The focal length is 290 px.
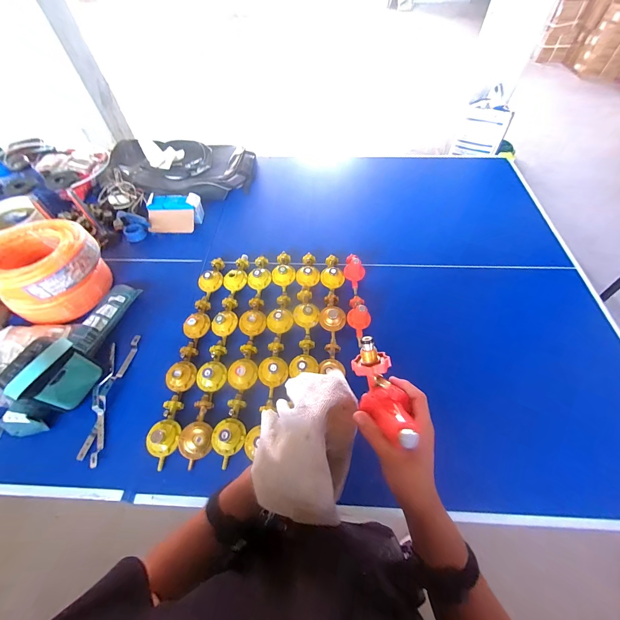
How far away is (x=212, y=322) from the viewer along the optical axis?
2.959 feet

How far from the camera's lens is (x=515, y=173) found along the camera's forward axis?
1.383 m

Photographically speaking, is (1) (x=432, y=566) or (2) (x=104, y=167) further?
(2) (x=104, y=167)

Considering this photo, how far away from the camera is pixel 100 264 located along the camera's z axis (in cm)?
98.3

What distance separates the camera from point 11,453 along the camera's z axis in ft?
2.399

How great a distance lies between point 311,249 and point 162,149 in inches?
34.96

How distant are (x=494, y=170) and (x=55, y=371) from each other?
191.5cm

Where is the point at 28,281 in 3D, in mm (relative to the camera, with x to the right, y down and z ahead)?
(-790, -79, 803)

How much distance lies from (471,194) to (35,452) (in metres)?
1.901

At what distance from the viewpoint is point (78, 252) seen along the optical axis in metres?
0.869

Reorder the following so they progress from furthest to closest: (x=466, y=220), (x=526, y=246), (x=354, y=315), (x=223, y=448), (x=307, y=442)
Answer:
(x=466, y=220) → (x=526, y=246) → (x=354, y=315) → (x=223, y=448) → (x=307, y=442)

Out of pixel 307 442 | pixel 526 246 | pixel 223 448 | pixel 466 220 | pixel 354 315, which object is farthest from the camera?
pixel 466 220

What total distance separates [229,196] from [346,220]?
1.786 ft

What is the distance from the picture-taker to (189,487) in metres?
0.692

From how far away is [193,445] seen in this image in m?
0.700

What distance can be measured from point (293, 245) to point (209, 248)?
13.74 inches

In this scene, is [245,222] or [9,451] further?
[245,222]

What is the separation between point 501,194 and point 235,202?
125.6cm

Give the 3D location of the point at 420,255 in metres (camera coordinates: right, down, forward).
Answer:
(0.432, -0.213, 1.120)

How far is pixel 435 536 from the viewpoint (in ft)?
1.059

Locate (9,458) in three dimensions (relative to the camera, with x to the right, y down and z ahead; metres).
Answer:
(-0.759, 0.375, 0.724)

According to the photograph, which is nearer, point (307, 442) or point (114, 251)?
point (307, 442)

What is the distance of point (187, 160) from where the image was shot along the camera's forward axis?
132.5 centimetres
